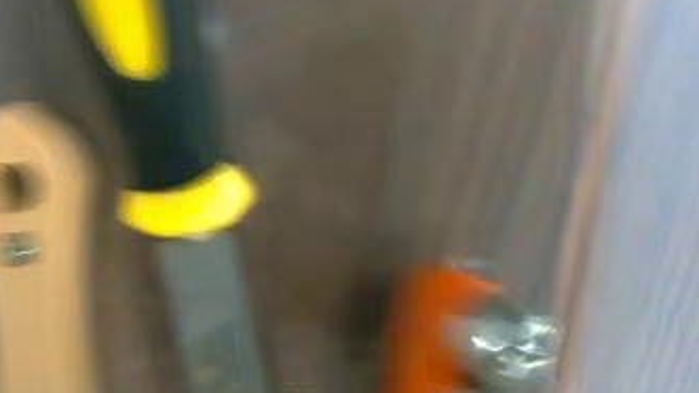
With pixel (131, 20) set to zero depth, pixel (108, 263) sits at 35mm.
In camera coordinates, pixel (148, 13) has a depth of 125mm.
In this image, the depth of pixel (159, 1) is roughly 125mm.
The picture puts pixel (277, 279) at a depth of 160mm.
Relative to the camera, pixel (307, 70) sits at a depth of 153mm.
From where the picture was taken, pixel (406, 144) is about 155mm away.
